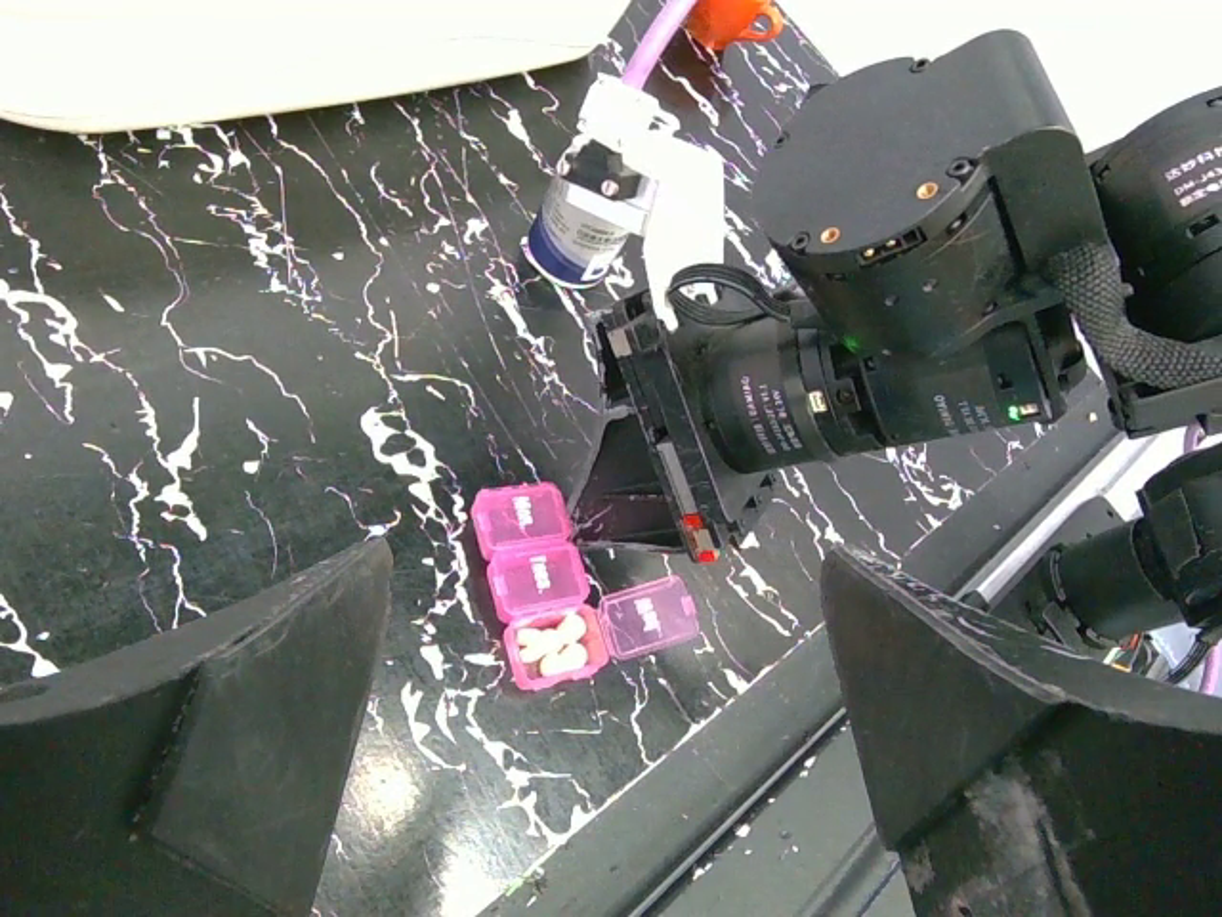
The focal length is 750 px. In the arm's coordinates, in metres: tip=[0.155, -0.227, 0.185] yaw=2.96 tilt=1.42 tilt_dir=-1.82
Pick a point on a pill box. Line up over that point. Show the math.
Pill box: at (520, 516)
Going straight down, the gripper lands at: (428, 728)
Offset right in the picture ≈ 0.023 m
Offset up in the picture ≈ 0.086 m
Picture right, in the arm's axes = (cos(yaw), sin(yaw)) = (cos(2.96), sin(2.96)) = (-0.984, 0.181)
Picture up, in the arm's axes = (-sin(yaw), cos(yaw)) = (-0.181, -0.984)
Move = offset right × picture right + offset up × picture up = 0.023 × (-0.984, 0.181) + 0.086 × (-0.181, -0.984) = (-0.038, -0.080) m
Goal = tip + move = (0.155, -0.227) + (-0.038, -0.080) = (0.117, -0.307) m
Length of the move = √((-0.038)² + (-0.080)²) = 0.089 m
Lined up before the move (within 0.02 m)? 0.089 ≥ 0.02, so no
